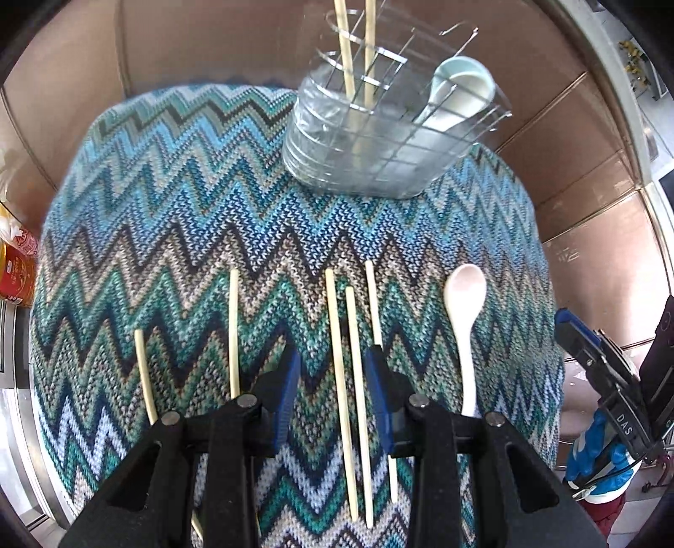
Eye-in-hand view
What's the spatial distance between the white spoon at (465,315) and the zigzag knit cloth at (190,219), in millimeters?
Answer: approximately 236 millimeters
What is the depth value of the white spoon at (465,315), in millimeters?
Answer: approximately 205 millimeters
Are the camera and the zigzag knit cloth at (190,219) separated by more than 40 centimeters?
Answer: nope
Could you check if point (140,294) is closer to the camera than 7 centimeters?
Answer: nope
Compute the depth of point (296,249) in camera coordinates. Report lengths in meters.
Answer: approximately 0.182 meters
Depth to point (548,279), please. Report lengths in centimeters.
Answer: approximately 28.3 centimeters
